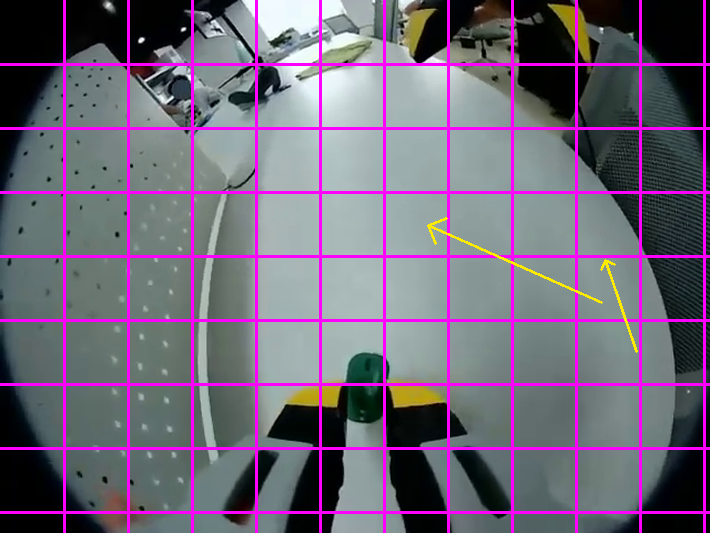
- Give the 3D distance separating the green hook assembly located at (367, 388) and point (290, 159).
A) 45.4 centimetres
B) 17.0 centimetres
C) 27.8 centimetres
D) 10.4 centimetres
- C
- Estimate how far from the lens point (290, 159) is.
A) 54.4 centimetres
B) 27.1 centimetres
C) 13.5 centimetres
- B
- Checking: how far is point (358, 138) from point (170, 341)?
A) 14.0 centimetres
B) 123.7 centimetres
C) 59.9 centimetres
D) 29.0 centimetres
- D
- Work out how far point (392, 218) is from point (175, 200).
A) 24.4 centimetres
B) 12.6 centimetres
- A
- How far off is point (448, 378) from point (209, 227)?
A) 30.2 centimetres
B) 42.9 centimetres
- A
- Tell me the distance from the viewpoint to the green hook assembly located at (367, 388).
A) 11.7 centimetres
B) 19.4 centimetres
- A
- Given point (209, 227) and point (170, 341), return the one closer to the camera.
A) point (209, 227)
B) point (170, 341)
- B
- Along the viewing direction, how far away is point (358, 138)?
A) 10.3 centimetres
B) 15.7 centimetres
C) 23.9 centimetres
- C
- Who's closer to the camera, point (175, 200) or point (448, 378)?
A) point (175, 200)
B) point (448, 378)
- B
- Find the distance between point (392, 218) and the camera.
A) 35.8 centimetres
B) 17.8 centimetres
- B
